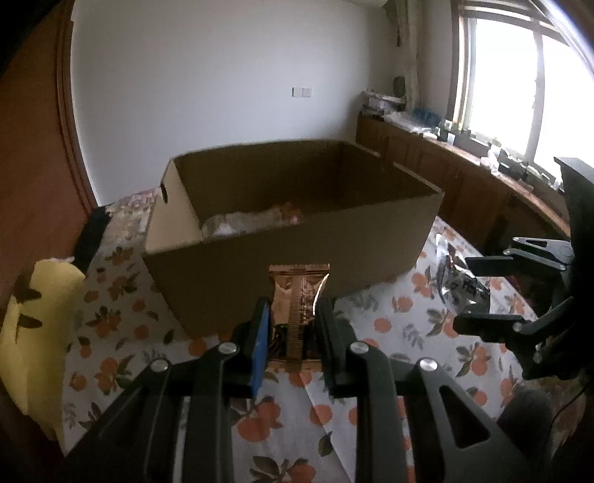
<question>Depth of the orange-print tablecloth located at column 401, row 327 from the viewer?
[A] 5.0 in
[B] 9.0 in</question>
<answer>[B] 9.0 in</answer>
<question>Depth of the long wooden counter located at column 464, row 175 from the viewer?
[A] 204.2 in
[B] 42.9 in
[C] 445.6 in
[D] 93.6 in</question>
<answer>[B] 42.9 in</answer>
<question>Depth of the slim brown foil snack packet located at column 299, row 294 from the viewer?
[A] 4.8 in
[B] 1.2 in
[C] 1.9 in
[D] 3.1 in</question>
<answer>[A] 4.8 in</answer>
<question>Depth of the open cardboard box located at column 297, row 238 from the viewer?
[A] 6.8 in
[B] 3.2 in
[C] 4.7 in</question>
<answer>[A] 6.8 in</answer>
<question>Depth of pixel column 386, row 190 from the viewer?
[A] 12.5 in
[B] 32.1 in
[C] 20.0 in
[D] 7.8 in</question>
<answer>[A] 12.5 in</answer>
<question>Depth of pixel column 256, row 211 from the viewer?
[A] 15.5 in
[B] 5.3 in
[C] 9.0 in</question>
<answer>[A] 15.5 in</answer>
